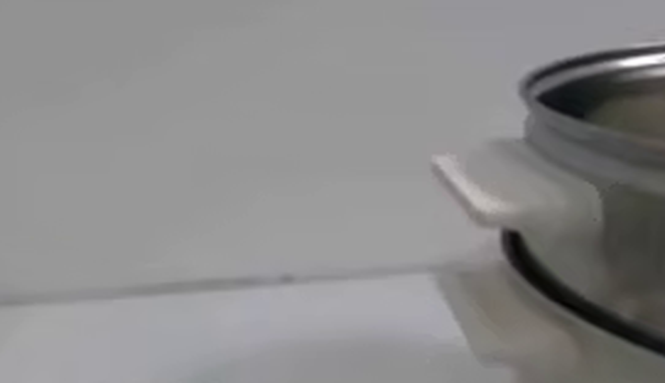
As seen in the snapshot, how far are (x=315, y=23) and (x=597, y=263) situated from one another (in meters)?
0.400

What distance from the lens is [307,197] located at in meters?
0.708

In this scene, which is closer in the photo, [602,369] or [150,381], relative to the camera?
[602,369]

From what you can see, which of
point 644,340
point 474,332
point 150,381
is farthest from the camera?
point 150,381

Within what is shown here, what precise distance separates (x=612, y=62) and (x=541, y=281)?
6.57 inches

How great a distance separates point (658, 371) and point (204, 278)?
0.472 meters

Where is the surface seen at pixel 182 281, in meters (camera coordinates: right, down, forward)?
(-0.134, 0.080, 0.707)

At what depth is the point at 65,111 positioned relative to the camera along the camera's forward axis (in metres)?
0.651

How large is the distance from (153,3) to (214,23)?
0.051 meters

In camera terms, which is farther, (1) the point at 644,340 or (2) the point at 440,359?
(2) the point at 440,359

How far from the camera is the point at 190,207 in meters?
0.692

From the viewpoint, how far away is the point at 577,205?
31.6cm

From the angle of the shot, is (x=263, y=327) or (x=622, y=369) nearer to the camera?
(x=622, y=369)

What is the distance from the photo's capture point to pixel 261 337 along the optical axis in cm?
61.9

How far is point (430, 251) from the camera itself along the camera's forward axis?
2.436 ft

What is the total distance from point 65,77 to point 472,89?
33.5cm

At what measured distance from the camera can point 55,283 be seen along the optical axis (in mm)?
687

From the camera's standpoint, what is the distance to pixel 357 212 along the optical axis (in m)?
0.720

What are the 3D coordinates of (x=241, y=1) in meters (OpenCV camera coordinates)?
(-0.074, -0.148, 0.654)

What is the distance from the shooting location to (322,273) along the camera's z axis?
28.76 inches

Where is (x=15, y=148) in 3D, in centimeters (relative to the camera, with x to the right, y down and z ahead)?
(-26.5, -3.7, 65.2)

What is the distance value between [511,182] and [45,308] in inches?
18.51

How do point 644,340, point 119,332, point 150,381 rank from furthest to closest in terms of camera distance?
point 119,332 > point 150,381 > point 644,340
